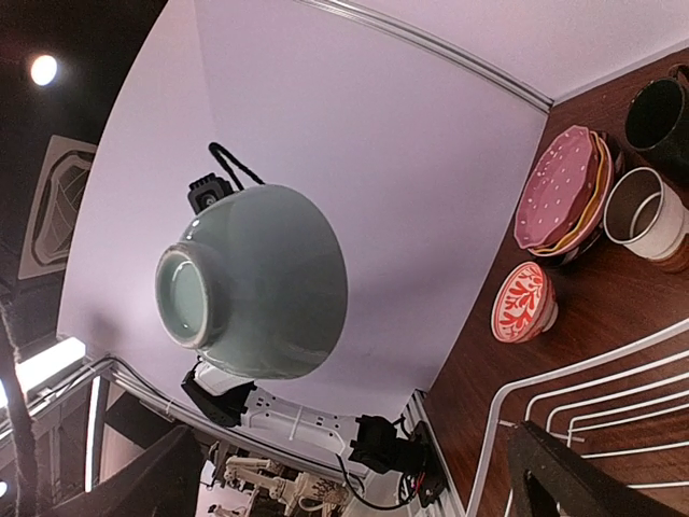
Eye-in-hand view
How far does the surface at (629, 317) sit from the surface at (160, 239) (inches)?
A straight line from the surface at (160, 239) to the surface at (629, 317) would be 33.3 in long.
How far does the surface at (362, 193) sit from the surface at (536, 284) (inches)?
A straight line from the surface at (536, 284) to the surface at (362, 193) would be 15.9 in long.
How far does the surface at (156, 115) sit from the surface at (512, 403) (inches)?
A straight line from the surface at (512, 403) to the surface at (156, 115) would be 34.8 in long.
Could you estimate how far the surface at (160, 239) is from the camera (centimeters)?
Seen from the camera, the surface at (160, 239) lies at a depth of 74.4 cm.
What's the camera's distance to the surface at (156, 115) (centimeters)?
In this image, the depth of the surface at (156, 115) is roughly 70.9 cm.
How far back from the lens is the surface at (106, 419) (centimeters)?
Seen from the camera, the surface at (106, 419) lies at a depth of 74.0 cm.
